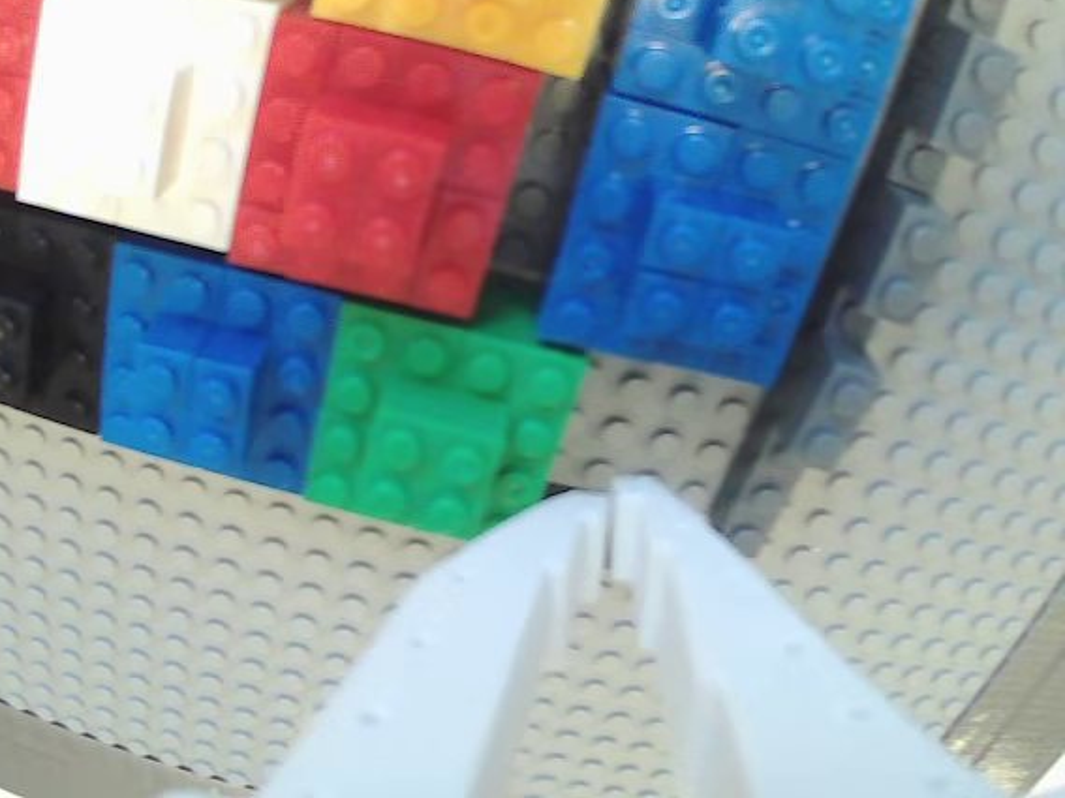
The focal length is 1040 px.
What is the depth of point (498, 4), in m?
0.11
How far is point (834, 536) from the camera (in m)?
0.17
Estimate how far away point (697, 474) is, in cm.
16.2
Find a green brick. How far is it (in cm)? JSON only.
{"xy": [436, 414], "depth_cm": 12.2}
